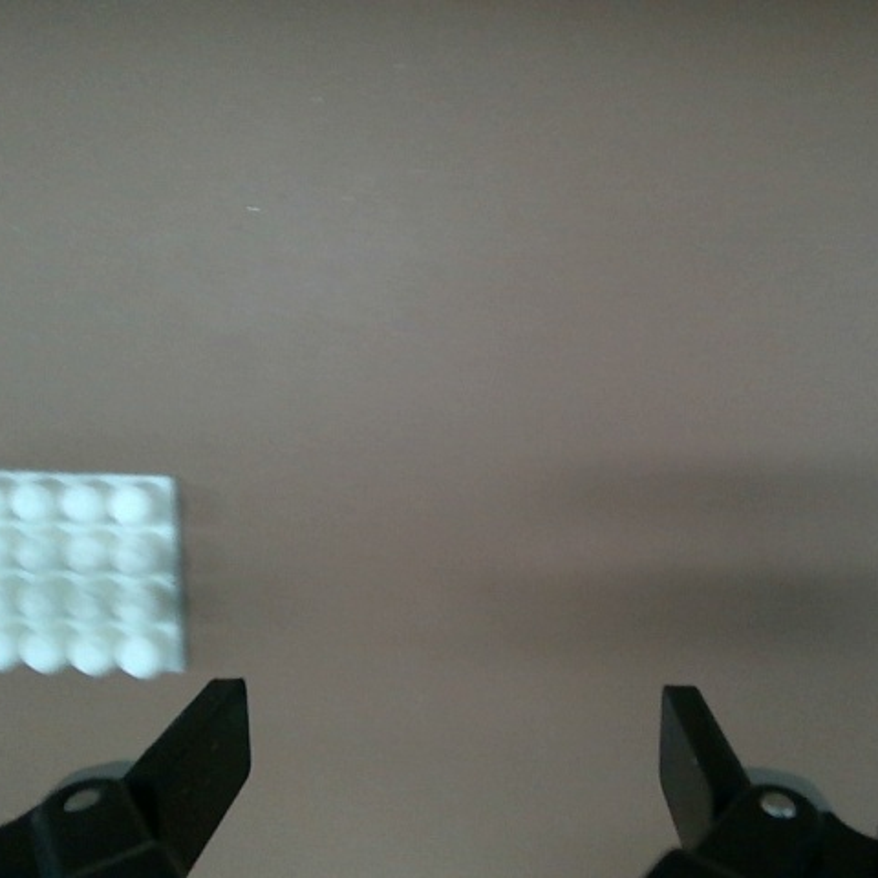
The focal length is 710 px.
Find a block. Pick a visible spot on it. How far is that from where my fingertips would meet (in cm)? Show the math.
Where the fingertips would meet: at (461, 699), depth ≈ 16.4 cm
Block: at (74, 553), depth ≈ 43.1 cm
Forward = object depth − fingertip depth = 43.1 − 16.4 = 26.7 cm
Right of the fingertips ≈ -25.5 cm
Down from the fingertips ≈ 0.9 cm
Straight-line distance = √(forward² + right² + down²) = √(26.7² + (-25.5)² + 0.9²) = 36.9 cm
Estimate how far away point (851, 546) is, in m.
0.41
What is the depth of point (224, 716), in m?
0.14
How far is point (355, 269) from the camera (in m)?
0.41
